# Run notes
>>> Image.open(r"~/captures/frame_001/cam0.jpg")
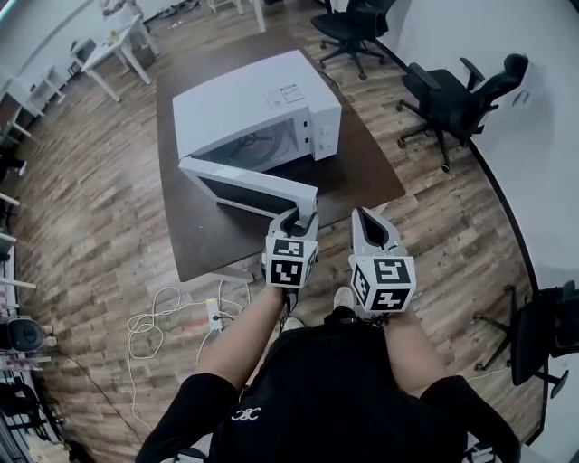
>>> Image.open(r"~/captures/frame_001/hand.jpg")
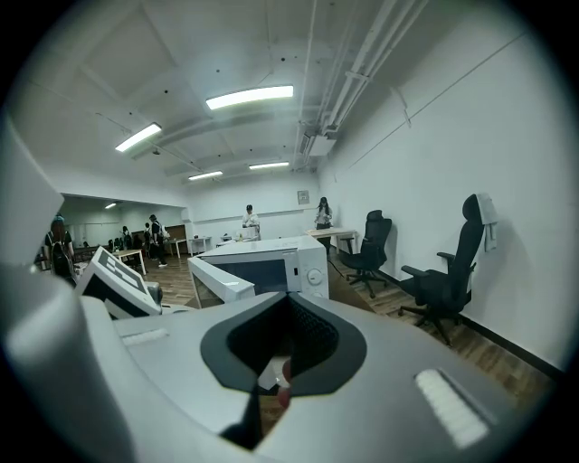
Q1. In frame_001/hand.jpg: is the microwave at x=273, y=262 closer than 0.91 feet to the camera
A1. no

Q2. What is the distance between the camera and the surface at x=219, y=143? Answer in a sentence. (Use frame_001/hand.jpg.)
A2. The photo places the surface at x=219, y=143 at a depth of 10.9 feet.

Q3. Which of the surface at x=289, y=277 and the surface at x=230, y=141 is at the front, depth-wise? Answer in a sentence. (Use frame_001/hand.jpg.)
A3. Between the surface at x=289, y=277 and the surface at x=230, y=141, the one closer to the camera is the surface at x=289, y=277.

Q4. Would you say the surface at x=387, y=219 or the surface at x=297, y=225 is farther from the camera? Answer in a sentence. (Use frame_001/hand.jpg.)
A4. Between the surface at x=387, y=219 and the surface at x=297, y=225, the greater distance from the camera belongs to the surface at x=297, y=225.

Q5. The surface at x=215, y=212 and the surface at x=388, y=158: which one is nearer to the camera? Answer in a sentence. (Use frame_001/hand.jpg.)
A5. In the depth comparison of the surface at x=215, y=212 and the surface at x=388, y=158, the closer one is the surface at x=388, y=158.

